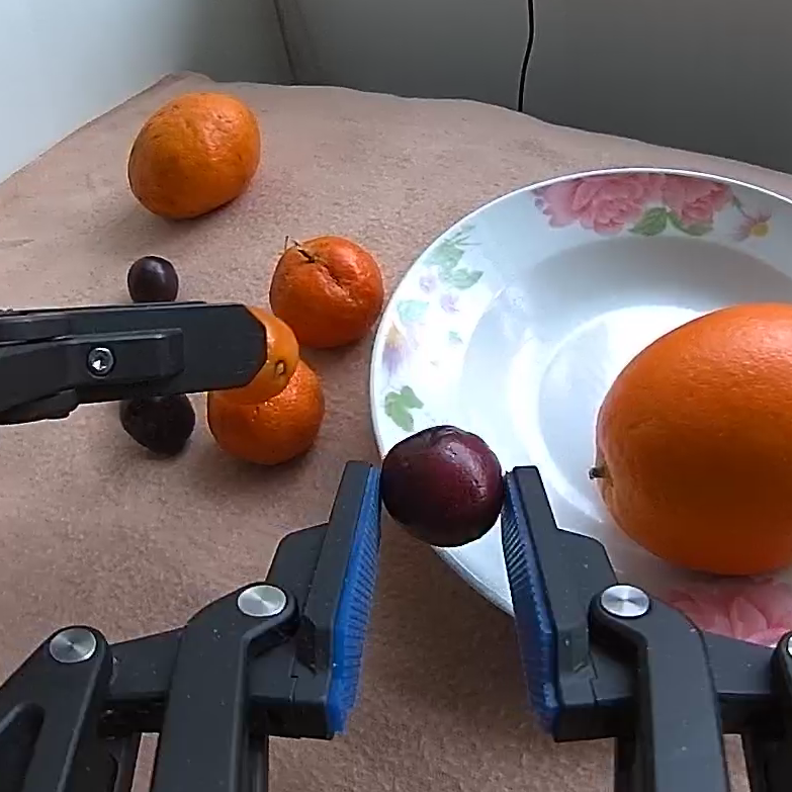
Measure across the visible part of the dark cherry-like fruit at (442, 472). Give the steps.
Real size ≈ 2.4 cm
Opposite edges: (442, 426), (442, 546)
Size in pixels = 546 − 426 = 120 px
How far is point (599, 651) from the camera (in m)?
0.072
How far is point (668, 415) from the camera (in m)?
0.121
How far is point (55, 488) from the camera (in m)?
0.189
